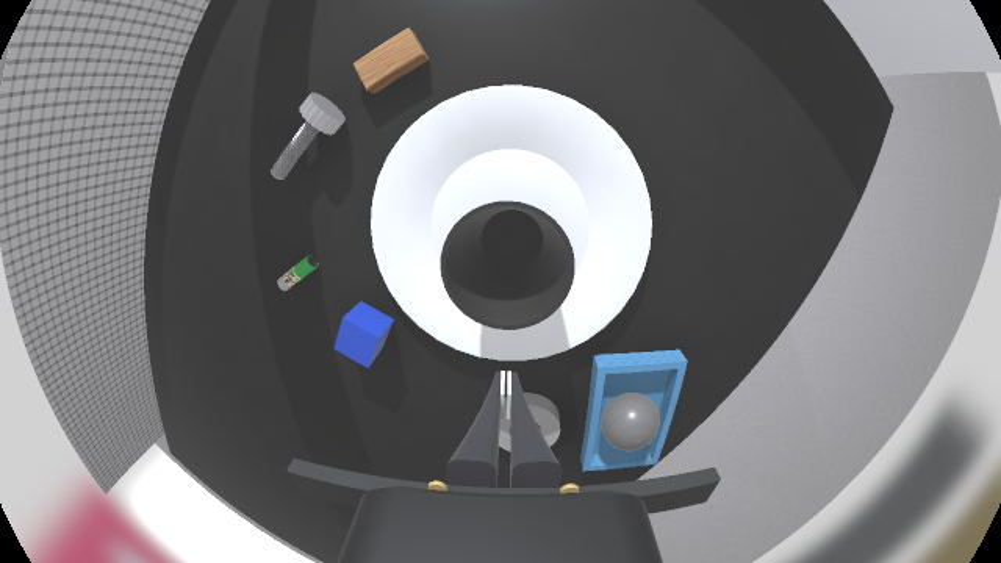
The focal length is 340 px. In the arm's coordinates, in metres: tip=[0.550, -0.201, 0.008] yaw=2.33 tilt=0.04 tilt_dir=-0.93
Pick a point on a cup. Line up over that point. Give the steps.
Cup: pixel (507, 265)
Spot straight below the gripper: (514, 292)
Gap right in the picture ≈ -0.007 m
Gap up in the picture ≈ 0.009 m
Picture right, in the arm's axes = (cos(yaw), sin(yaw)) = (cos(2.33), sin(2.33)) = (-0.688, 0.725)
Picture up, in the arm's axes = (-sin(yaw), cos(yaw)) = (-0.725, -0.688)
Move = gap right · picture right + gap up · picture up = -0.007 · (-0.688, 0.725) + 0.009 · (-0.725, -0.688) = (-0.002, -0.011) m
New position = tip + move = (0.550, -0.201) + (-0.002, -0.011) = (0.548, -0.212) m
Distance to move = √((-0.002)² + (-0.011)²) = 0.011 m
Lined up before moving (within 0.02 m)? 0.011 < 0.02, so yes
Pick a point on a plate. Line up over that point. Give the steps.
Plate: pixel (515, 164)
Spot straight below the gripper: (514, 292)
Gap right in the picture ≈ -0.002 m
Gap up in the picture ≈ 0.087 m
Picture right, in the arm's axes = (cos(yaw), sin(yaw)) = (cos(2.33), sin(2.33)) = (-0.688, 0.725)
Picture up, in the arm's axes = (-sin(yaw), cos(yaw)) = (-0.725, -0.688)
Move = gap right · picture right + gap up · picture up = -0.002 · (-0.688, 0.725) + 0.087 · (-0.725, -0.688) = (-0.062, -0.061) m
New position = tip + move = (0.550, -0.201) + (-0.062, -0.061) = (0.488, -0.262) m
Distance to move = √((-0.062)² + (-0.061)²) = 0.087 m
Lined up before moving (within 0.02 m)? 0.087 ≥ 0.02, so no
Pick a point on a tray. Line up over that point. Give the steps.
Tray: pixel (615, 385)
Spot straight below the gripper: (514, 292)
Gap right in the picture ≈ 0.100 m
Gap up in the picture ≈ -0.110 m
Picture right, in the arm's axes = (cos(yaw), sin(yaw)) = (cos(2.33), sin(2.33)) = (-0.688, 0.725)
Picture up, in the arm's axes = (-sin(yaw), cos(yaw)) = (-0.725, -0.688)
Move = gap right · picture right + gap up · picture up = 0.100 · (-0.688, 0.725) + (-0.110) · (-0.725, -0.688) = (0.011, 0.148) m
New position = tip + move = (0.550, -0.201) + (0.011, 0.148) = (0.561, -0.053) m
Distance to move = √(0.011² + 0.148²) = 0.148 m
Lined up before moving (within 0.02 m)? 0.148 ≥ 0.02, so no
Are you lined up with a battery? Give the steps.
Battery: pixel (297, 272)
Spot straight below the gripper: (514, 292)
Gap right in the picture ≈ -0.200 m
Gap up in the picture ≈ 0.000 m
Picture right, in the arm's axes = (cos(yaw), sin(yaw)) = (cos(2.33), sin(2.33)) = (-0.688, 0.725)
Picture up, in the arm's axes = (-sin(yaw), cos(yaw)) = (-0.725, -0.688)
Move = gap right · picture right + gap up · picture up = -0.200 · (-0.688, 0.725) + 0.000 · (-0.725, -0.688) = (0.138, -0.145) m
New position = tip + move = (0.550, -0.201) + (0.138, -0.145) = (0.688, -0.346) m
Distance to move = √(0.138² + (-0.145)²) = 0.200 m
Lined up (within 0.02 m)? 0.200 ≥ 0.02, so no
